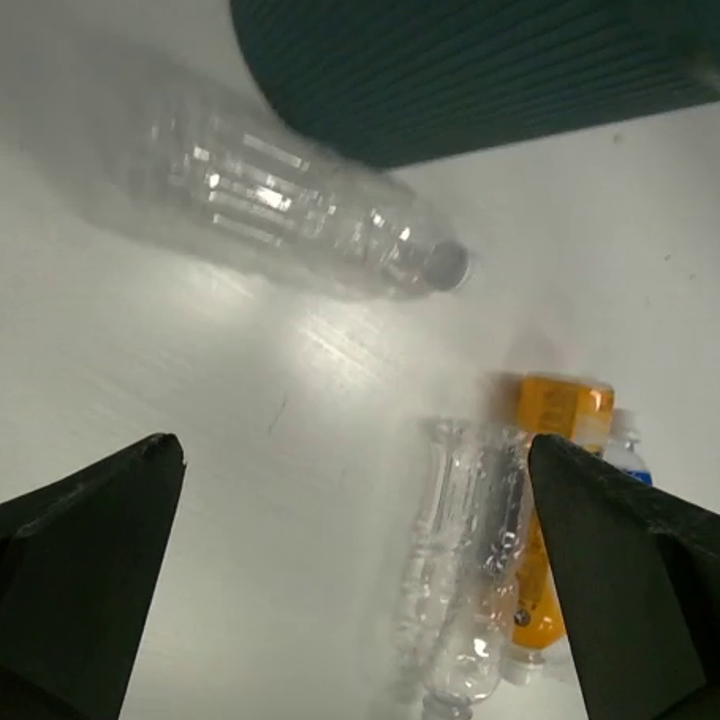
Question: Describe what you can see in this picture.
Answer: Several plastic bottles, most of them clear and one filled with or coloured orange, lie on a pale surface near a dark green ribbed container, with two black gripper fingers at the lower edges.

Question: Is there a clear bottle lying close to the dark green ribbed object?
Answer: Yes, a clear plastic bottle is lying right beside it.

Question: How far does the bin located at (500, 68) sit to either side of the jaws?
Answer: Right 0.048 metres

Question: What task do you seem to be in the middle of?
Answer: I seem to be picking up plastic bottles, perhaps to put them in the dark green container.

